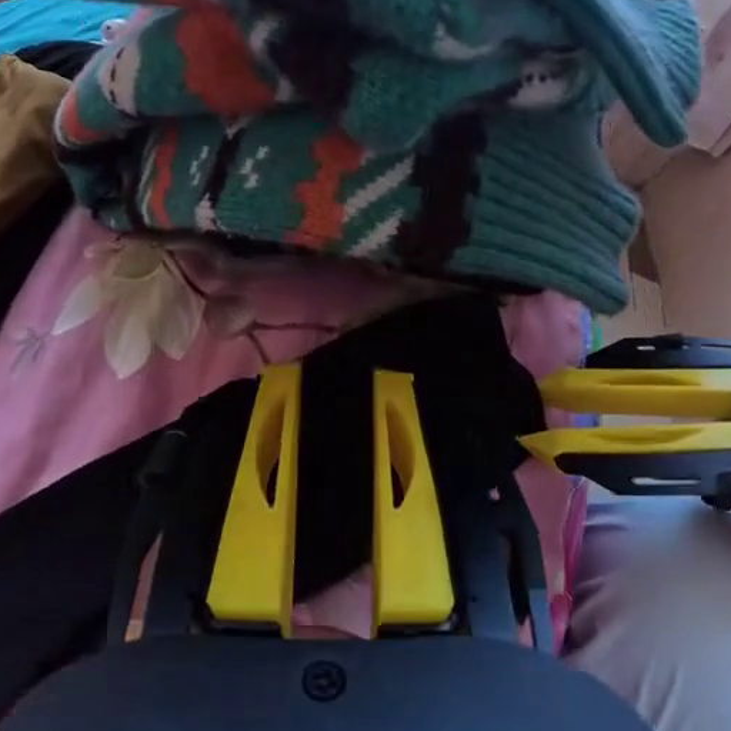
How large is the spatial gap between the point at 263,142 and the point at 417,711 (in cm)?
13.2

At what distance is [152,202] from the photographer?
13.7 cm

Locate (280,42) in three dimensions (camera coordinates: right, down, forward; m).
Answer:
(-0.018, -0.073, 0.071)

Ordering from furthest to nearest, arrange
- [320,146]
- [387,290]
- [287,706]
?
1. [387,290]
2. [320,146]
3. [287,706]

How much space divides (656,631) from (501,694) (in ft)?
0.621

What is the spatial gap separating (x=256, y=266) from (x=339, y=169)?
3.69 inches

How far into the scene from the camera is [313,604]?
14.1 cm

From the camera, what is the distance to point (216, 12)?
0.071m

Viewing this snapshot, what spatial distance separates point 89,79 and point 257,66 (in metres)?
0.076

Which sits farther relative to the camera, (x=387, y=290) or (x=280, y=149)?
(x=387, y=290)

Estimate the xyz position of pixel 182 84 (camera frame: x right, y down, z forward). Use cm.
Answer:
(-5.1, -7.9, 8.9)

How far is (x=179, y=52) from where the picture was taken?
82mm

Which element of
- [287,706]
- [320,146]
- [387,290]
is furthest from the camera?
[387,290]

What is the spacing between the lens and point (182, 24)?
0.076 metres

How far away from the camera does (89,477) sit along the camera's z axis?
135mm

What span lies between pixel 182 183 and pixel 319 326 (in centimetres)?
8.2

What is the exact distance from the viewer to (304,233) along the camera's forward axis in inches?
4.13

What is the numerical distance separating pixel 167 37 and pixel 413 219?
86 millimetres

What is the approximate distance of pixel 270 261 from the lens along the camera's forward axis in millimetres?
182

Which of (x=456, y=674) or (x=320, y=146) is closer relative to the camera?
(x=456, y=674)

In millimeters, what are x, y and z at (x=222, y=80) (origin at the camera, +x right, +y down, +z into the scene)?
(-37, -76, 87)

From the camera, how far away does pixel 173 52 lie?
0.082 meters
